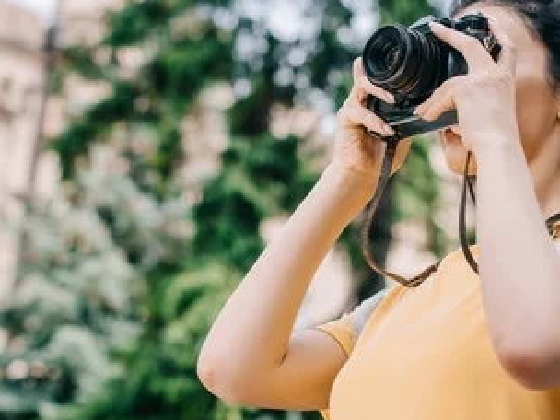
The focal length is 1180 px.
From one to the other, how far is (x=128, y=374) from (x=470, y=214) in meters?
3.12

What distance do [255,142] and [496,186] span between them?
25.4 feet

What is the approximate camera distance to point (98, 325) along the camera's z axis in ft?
47.4

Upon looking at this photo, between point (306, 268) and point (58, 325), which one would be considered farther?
point (58, 325)

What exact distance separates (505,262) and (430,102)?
1.04ft

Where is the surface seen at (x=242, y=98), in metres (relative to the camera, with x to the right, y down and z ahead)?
(-0.30, -0.90, 9.47)

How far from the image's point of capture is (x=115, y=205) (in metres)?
15.3

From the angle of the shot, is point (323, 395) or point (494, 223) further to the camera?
point (323, 395)

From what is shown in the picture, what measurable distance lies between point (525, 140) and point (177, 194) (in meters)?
10.3

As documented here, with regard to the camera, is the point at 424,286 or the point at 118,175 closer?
the point at 424,286

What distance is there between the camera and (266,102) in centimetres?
944

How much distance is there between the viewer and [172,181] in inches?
524

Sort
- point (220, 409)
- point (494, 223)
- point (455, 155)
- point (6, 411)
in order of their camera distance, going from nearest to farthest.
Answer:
point (494, 223), point (455, 155), point (220, 409), point (6, 411)

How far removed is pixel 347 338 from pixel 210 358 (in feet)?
0.76

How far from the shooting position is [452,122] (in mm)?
1649

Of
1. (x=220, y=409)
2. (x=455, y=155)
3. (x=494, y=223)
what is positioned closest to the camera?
(x=494, y=223)

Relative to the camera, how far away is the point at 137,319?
14899 mm

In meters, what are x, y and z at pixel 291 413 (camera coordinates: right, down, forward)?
(0.09, 1.60, 9.30)

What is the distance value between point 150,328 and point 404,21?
330 centimetres

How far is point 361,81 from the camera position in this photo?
5.82 feet

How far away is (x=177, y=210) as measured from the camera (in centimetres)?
1519

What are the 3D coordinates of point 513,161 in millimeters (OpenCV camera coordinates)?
(297, -62, 1506)

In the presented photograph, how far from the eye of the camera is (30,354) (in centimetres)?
1402
